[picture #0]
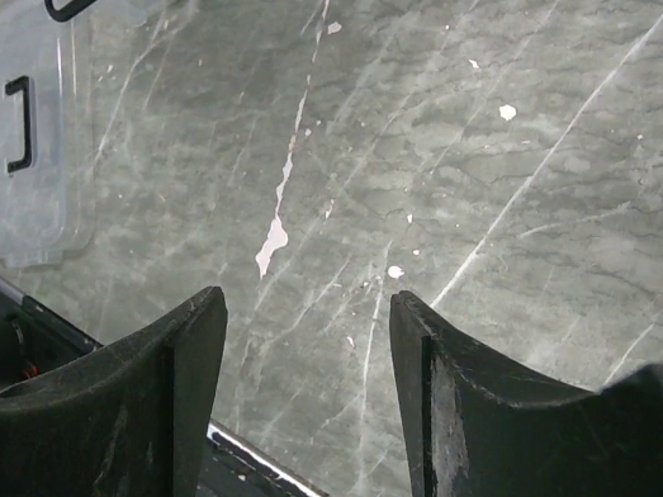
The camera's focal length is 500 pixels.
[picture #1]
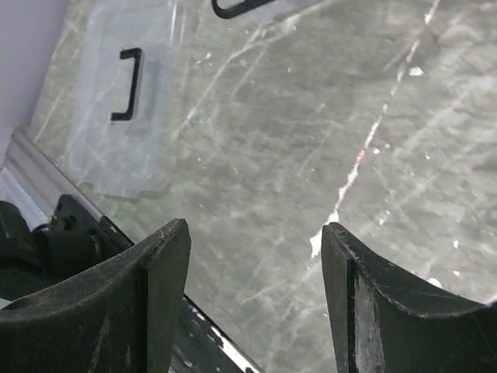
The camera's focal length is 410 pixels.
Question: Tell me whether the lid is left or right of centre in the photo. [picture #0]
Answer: left

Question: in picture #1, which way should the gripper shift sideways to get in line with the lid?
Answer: left

